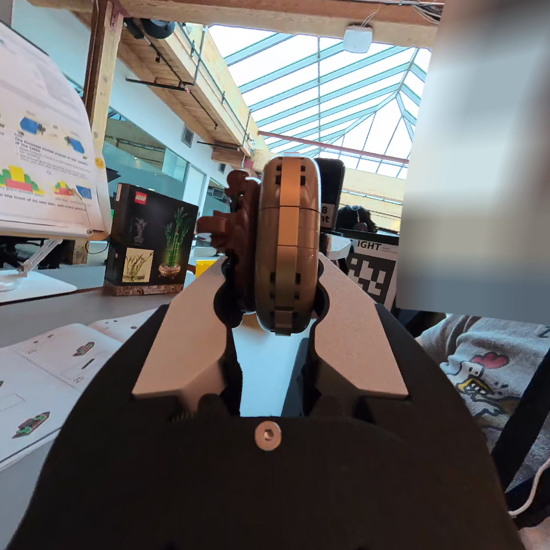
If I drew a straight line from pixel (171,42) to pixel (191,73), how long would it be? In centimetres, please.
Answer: 51 centimetres
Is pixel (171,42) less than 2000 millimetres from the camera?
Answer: no
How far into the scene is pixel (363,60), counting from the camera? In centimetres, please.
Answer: 482 centimetres
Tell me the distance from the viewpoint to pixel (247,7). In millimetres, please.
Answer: 2115 millimetres
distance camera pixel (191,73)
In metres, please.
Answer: 3.75 metres
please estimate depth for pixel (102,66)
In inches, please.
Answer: 98 inches
